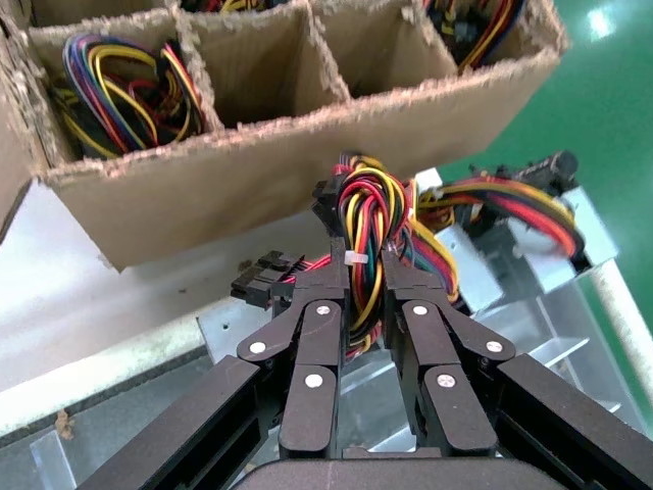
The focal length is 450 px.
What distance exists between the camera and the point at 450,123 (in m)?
0.366

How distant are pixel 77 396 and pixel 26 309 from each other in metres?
0.206

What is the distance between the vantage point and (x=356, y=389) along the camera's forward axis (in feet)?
1.426

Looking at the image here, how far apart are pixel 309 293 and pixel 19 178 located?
0.208m

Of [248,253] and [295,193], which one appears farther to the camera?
[248,253]

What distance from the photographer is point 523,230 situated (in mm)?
348

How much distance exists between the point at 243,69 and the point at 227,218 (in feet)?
0.396

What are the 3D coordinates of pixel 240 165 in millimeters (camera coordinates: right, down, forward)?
(-57, -52, 296)

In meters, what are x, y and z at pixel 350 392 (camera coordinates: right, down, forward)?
(0.023, 0.144, 0.432)

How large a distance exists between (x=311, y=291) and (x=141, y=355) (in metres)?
0.256

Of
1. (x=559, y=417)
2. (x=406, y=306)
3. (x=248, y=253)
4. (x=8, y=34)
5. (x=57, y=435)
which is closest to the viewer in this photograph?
(x=559, y=417)

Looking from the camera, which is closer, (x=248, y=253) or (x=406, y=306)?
(x=406, y=306)

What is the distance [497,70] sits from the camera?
1.110 ft

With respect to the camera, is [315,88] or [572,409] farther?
[315,88]

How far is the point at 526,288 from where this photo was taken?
0.356 metres

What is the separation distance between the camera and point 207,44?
1.045 feet

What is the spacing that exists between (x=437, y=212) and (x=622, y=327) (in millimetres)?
252

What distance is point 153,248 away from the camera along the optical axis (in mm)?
360

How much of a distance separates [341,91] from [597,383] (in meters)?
0.402

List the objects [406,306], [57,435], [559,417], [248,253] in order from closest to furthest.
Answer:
1. [559,417]
2. [406,306]
3. [57,435]
4. [248,253]

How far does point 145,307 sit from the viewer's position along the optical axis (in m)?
0.494

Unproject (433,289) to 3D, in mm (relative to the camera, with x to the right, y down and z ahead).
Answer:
(30, 13, 126)

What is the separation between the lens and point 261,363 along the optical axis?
9.7 cm
